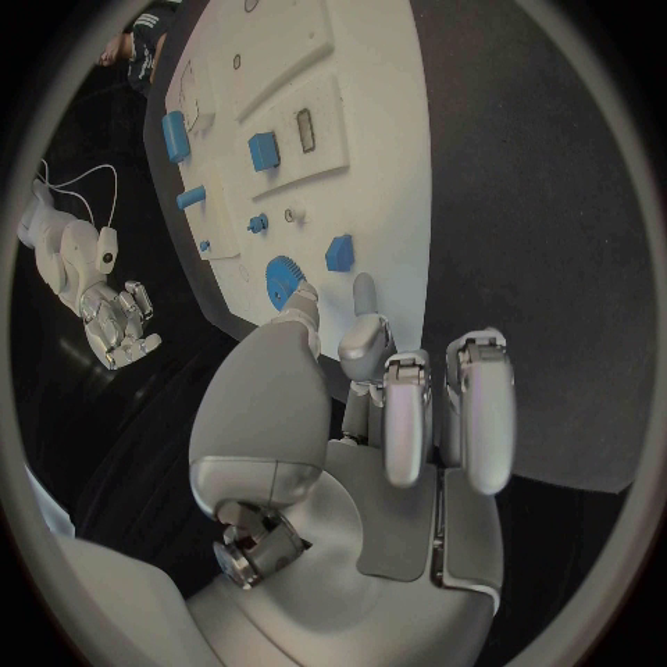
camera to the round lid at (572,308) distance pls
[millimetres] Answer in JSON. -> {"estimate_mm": null}
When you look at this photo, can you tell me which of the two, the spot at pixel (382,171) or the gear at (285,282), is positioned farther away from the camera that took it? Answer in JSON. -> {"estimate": "gear at (285,282)"}
